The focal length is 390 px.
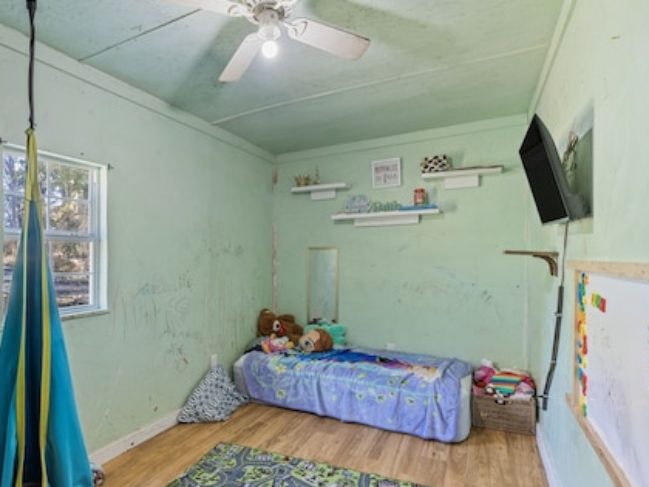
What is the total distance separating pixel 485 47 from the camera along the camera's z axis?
2.46 meters

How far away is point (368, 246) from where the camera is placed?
4.15m

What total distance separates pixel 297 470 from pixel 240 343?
162cm

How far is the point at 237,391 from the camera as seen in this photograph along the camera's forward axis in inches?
138

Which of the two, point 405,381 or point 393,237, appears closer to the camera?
point 405,381

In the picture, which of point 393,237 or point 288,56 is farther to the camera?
point 393,237

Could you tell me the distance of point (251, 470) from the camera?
2.38 meters

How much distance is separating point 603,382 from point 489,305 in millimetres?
2359

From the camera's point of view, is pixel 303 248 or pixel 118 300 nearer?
pixel 118 300

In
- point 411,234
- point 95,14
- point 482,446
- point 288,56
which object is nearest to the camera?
point 95,14

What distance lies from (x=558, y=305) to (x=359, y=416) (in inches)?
67.2

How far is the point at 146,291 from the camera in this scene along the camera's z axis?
8.96 feet

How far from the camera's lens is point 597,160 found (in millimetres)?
1569

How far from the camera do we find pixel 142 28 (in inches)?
78.3

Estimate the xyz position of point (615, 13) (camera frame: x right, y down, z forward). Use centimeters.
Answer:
(91, -73, 142)

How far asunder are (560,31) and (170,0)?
193 cm

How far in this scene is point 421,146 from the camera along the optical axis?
3966 millimetres

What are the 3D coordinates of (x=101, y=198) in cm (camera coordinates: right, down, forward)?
(-151, -30, 246)

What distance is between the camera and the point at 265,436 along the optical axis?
2864 millimetres

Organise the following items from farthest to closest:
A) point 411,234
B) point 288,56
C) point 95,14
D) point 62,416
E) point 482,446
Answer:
point 411,234 > point 482,446 > point 288,56 > point 95,14 > point 62,416

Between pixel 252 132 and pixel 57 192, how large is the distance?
6.27 feet

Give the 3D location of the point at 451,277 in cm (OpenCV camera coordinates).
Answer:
(114, 32, 385)

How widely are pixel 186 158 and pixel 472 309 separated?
286 cm
